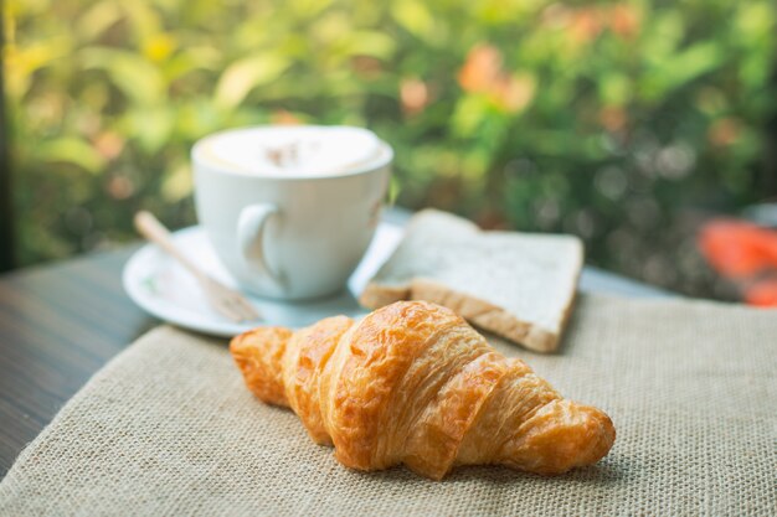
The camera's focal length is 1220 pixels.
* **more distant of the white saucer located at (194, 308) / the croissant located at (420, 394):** The white saucer
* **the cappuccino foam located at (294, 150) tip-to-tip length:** 96 mm
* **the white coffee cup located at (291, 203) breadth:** 91 mm
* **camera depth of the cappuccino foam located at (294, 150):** 607 mm
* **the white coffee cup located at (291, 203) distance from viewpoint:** 579 mm
